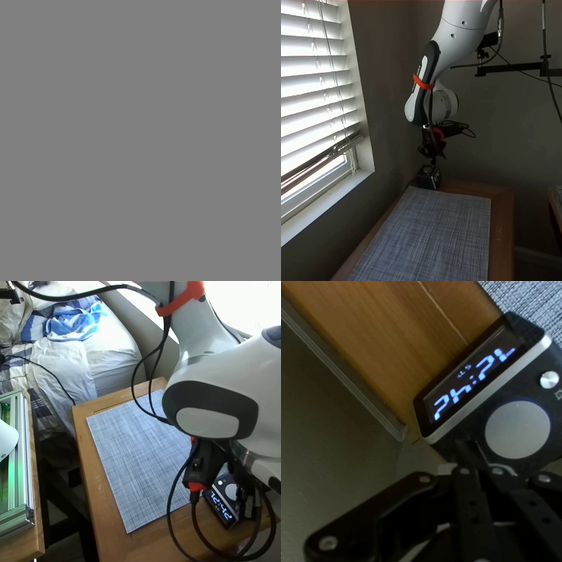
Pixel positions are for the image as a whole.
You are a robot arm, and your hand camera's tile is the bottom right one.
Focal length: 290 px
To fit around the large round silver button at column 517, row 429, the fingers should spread 3.9 cm.
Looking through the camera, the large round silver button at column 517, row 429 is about 17.7 cm away.
